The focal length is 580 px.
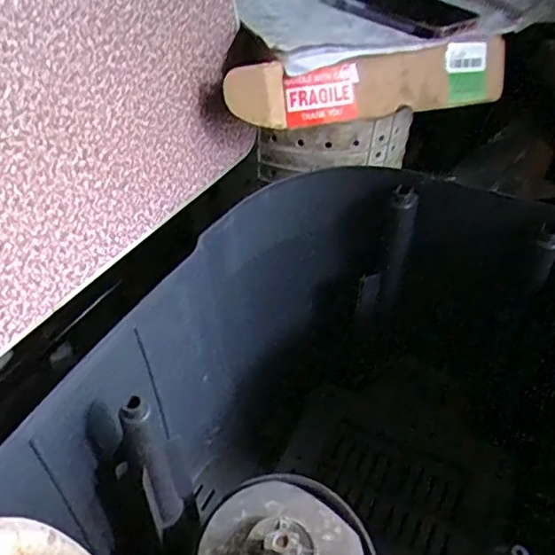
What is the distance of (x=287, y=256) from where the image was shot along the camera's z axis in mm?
703

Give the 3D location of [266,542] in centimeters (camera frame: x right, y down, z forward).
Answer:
(-0.9, 20.5, 44.9)

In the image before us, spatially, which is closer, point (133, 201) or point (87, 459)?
point (87, 459)

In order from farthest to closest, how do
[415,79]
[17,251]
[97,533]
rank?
[415,79]
[97,533]
[17,251]

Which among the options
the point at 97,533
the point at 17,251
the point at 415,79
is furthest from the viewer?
the point at 415,79

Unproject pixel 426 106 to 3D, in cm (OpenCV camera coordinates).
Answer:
(16.0, -18.3, 62.0)

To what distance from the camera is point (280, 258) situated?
2.290 feet

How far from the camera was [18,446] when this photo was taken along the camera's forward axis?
39.3 centimetres

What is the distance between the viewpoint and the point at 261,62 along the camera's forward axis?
0.550 m

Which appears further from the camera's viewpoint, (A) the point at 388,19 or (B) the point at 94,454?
(A) the point at 388,19

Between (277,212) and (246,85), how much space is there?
15.5 cm

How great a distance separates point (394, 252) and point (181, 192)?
0.876 feet

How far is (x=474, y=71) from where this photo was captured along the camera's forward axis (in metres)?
0.635

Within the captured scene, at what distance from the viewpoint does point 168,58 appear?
52.1 cm

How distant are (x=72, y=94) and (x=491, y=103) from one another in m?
0.470

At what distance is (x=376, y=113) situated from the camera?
61.4 centimetres

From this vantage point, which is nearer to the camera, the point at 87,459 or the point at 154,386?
the point at 87,459

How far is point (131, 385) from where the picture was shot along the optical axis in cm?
48.5

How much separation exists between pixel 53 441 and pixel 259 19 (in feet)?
1.519

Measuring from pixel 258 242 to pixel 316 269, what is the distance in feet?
0.341

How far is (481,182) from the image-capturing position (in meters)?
0.991

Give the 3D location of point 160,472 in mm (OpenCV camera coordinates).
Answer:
(-98, 163, 484)

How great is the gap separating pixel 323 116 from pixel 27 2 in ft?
0.946
